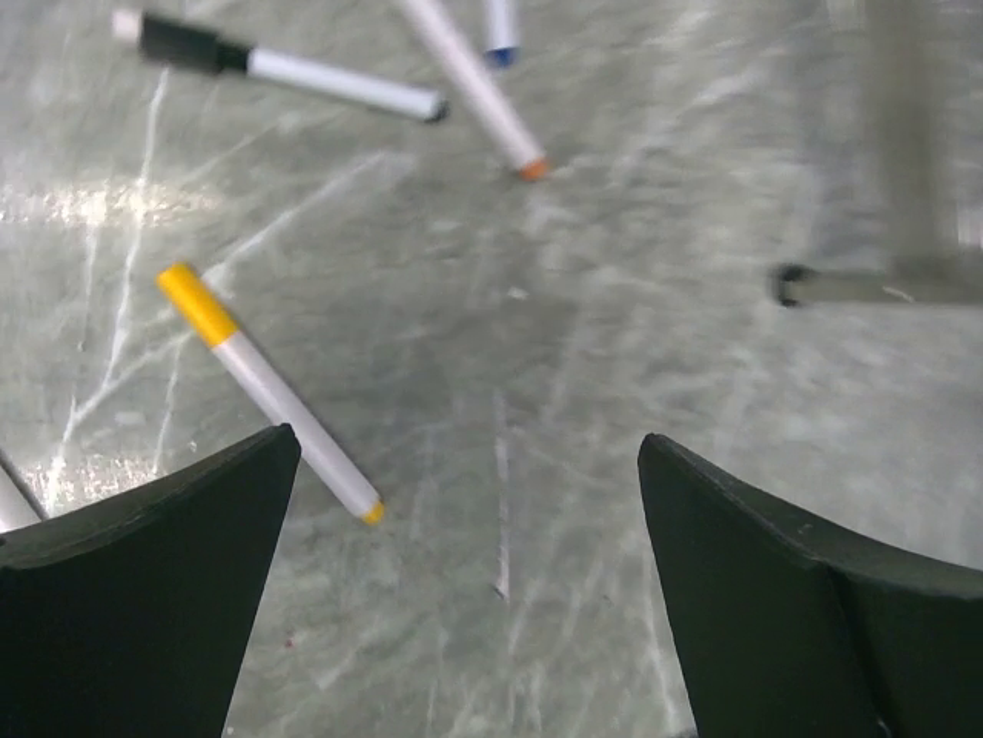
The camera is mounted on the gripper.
An arm moving in from the image's left side grabs the first object it reaches horizontally. Which is it, the yellow cap near (197, 305) or the orange-tipped pen near (479, 99)?
the yellow cap

If the gripper closed right now aiming at the black-capped pen near (191, 43), on which side of the black-capped pen near (191, 43), from the camera's view, would the gripper close, left or right?
right

Turn this picture through a half turn: is the yellow cap near (197, 305) then on the right or left of it?
right

If a push sent the orange-tipped pen near (479, 99) sliding toward the black-capped pen near (191, 43), which direction would it head from the camera's viewpoint, right or left?
left

